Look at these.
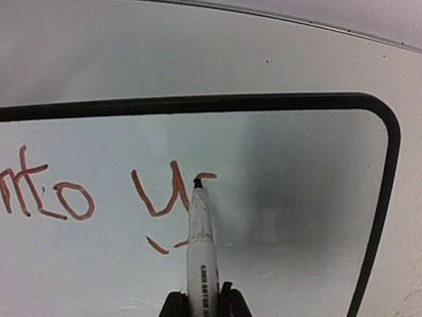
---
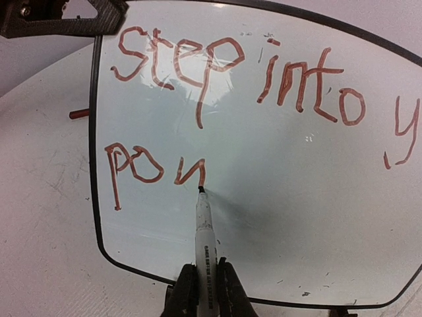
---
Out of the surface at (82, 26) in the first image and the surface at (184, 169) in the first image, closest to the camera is the surface at (184, 169) in the first image.
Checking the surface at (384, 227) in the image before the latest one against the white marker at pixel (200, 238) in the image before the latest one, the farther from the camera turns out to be the surface at (384, 227) in the image before the latest one.
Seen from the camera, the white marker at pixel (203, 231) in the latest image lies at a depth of 10.3 cm.
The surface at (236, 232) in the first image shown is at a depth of 14.8 cm.
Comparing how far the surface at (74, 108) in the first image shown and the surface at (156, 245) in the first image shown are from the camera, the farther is the surface at (156, 245) in the first image shown.
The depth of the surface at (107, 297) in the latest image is 17.5 cm.
